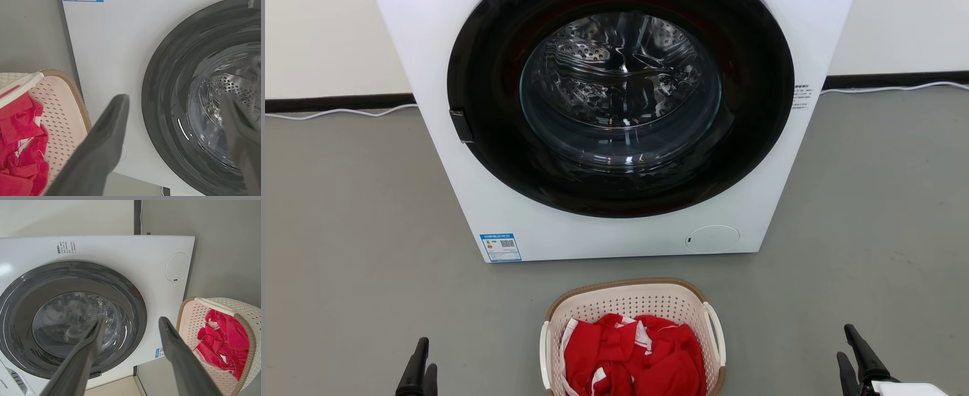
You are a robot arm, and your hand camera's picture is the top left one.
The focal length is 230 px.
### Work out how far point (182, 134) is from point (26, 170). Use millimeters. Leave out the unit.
322

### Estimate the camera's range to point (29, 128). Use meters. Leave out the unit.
0.492

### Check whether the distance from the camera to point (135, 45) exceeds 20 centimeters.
yes

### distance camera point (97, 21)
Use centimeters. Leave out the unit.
49.4

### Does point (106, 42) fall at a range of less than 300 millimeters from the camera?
no

